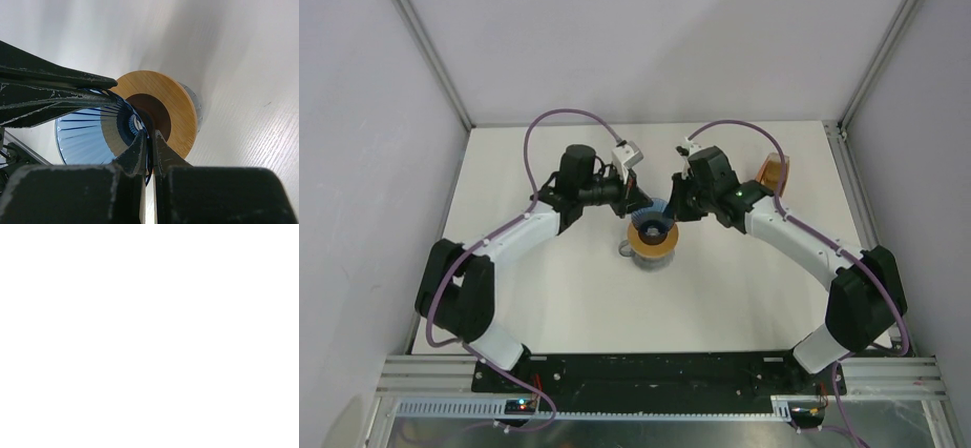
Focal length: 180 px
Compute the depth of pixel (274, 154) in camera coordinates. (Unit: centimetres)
About 24.4 centimeters
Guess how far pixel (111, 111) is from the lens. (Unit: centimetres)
About 20.1 centimeters
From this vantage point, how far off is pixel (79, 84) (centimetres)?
About 12.1 centimeters
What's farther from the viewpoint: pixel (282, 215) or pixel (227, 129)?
Pixel (227, 129)
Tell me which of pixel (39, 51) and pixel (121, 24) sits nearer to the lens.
Pixel (121, 24)
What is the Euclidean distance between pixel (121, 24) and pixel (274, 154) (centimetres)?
About 30.8 centimeters
